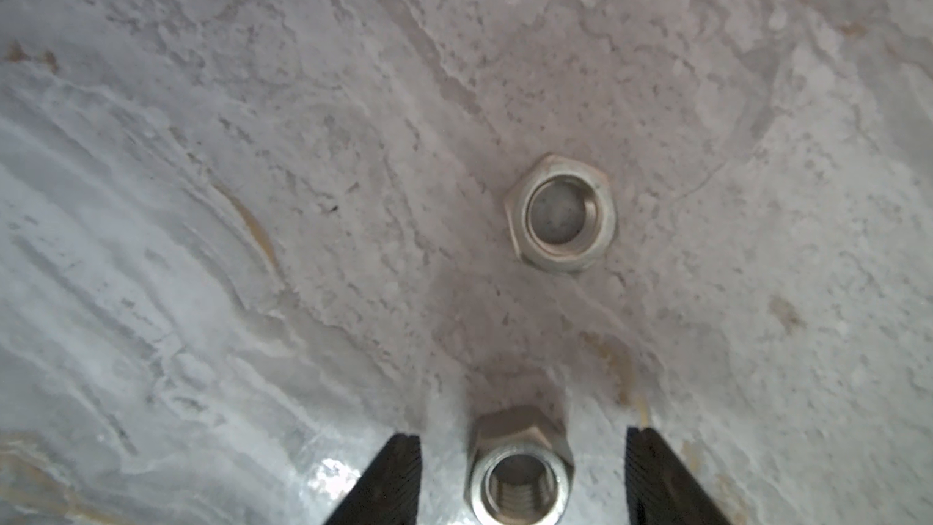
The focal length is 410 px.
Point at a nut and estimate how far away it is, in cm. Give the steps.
Position in the image: (519, 451)
Edges: (469, 467), (571, 477)
Size in the image = sqrt((571 - 469)^2 + (477 - 467)^2) = 102 px
True size ≈ 2.4 cm
Distance = focal length * true size / size in the image = 410 * 2.4 / 102 = 9.6 cm
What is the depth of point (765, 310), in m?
0.105
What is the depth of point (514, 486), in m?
0.104
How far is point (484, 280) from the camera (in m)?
0.101
